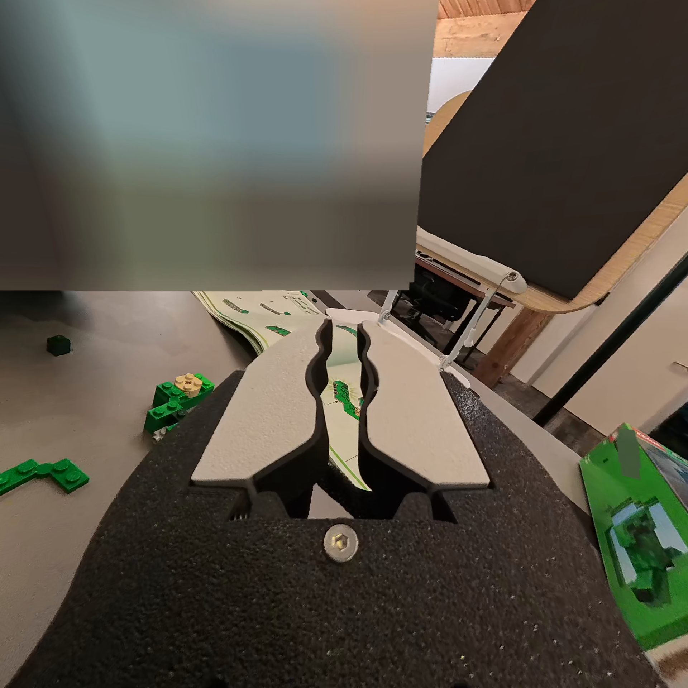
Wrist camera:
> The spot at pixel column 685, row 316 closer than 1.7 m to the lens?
no
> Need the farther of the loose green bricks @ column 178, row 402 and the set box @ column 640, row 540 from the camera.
set box
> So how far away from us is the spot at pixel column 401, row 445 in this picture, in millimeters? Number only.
71
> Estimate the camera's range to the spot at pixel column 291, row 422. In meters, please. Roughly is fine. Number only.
0.08
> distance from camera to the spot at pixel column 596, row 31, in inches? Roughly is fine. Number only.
14
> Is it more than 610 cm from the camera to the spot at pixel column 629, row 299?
no
